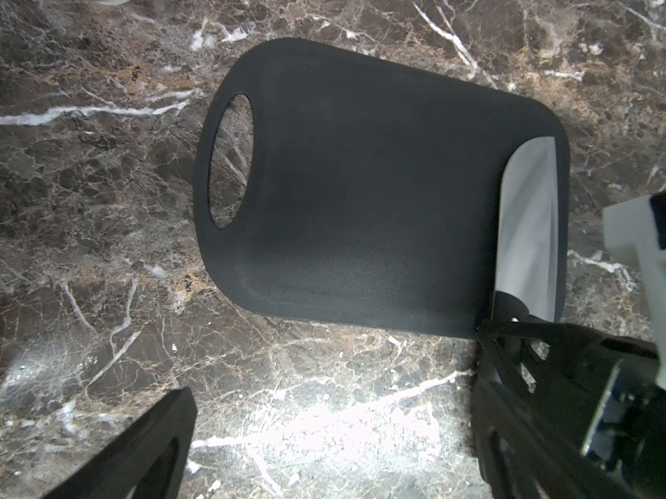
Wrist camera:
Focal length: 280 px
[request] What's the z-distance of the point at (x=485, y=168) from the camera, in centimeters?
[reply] 24.8 centimeters
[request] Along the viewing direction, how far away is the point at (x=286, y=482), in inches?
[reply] 8.1 inches
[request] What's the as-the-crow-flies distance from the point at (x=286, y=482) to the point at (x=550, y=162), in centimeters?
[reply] 32.9 centimeters
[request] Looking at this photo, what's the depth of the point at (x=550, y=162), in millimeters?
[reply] 253 millimeters
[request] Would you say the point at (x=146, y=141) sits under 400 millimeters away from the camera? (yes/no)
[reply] yes
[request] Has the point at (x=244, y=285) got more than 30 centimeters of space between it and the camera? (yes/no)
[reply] no
